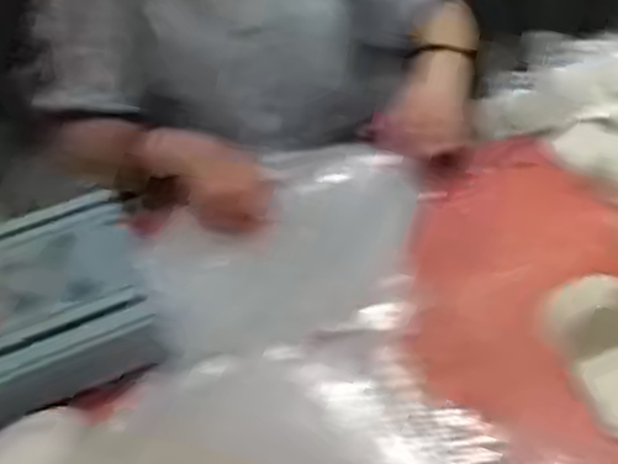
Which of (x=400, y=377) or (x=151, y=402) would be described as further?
(x=151, y=402)

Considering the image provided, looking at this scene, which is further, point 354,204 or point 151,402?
point 354,204

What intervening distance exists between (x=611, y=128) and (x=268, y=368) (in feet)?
1.792

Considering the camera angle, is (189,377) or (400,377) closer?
(400,377)

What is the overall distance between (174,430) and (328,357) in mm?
157

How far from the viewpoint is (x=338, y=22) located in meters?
1.465

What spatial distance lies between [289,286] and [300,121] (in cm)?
39.1

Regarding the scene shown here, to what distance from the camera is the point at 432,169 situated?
1.180 m

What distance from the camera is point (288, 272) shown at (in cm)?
116.6

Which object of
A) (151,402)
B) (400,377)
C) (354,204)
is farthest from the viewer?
(354,204)

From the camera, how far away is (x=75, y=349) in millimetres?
1058

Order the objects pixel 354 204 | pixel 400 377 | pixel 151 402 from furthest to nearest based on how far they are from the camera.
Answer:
pixel 354 204, pixel 151 402, pixel 400 377

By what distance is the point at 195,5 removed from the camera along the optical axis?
111.8 centimetres

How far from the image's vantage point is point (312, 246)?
46.36 inches

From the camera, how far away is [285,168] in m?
1.262

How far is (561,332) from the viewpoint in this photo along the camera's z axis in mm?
944

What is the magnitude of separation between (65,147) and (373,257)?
0.726m

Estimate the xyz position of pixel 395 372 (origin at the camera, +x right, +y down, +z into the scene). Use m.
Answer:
(0.078, 0.125, 0.871)

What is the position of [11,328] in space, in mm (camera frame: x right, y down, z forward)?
(-275, 95, 1044)

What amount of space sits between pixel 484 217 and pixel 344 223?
0.179 meters

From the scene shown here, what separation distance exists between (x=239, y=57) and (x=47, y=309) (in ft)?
1.272

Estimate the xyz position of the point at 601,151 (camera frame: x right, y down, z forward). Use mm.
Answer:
(356, -101, 1150)

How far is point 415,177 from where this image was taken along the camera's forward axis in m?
1.220
